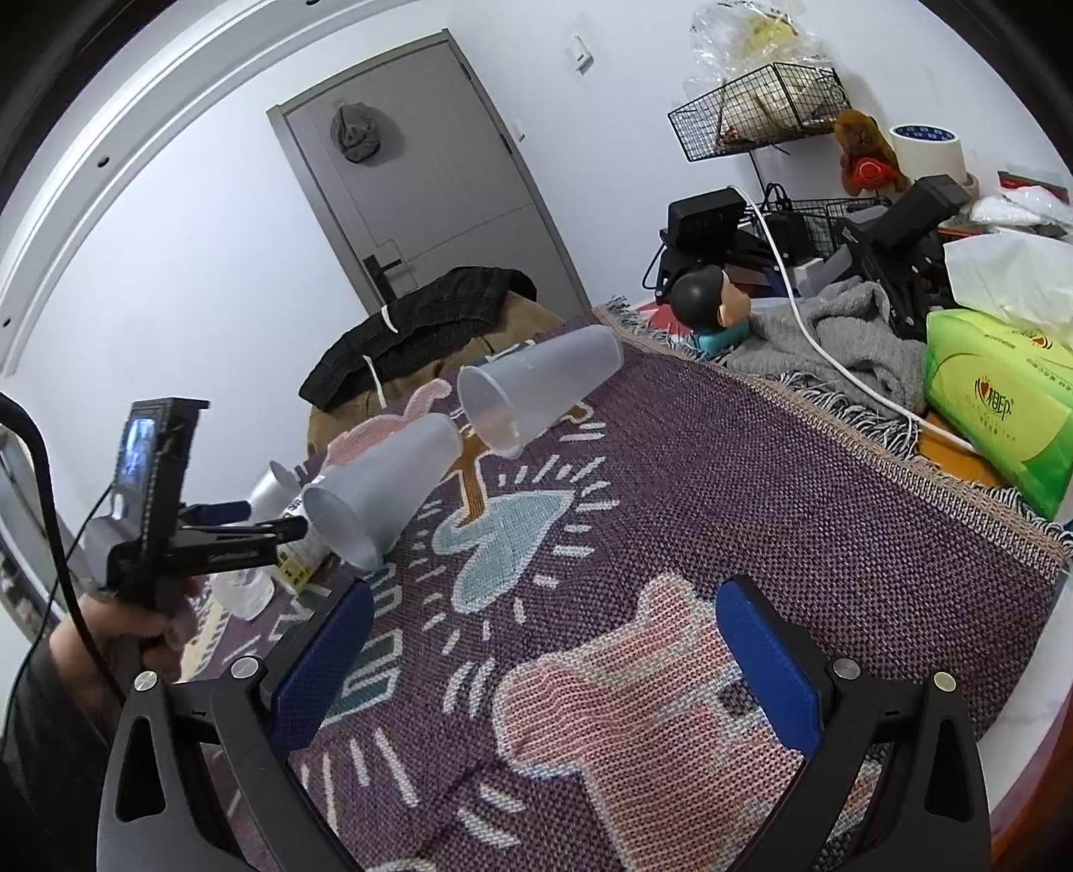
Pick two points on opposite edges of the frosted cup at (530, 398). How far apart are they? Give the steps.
True size ≈ 15.2 cm
Opposite edges: (468, 419), (617, 370)
Size in pixels = √((617 - 468)² + (419 - 370)²) = 157 px
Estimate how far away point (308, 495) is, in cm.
29.1
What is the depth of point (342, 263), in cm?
143.4
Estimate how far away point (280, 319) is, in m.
1.45
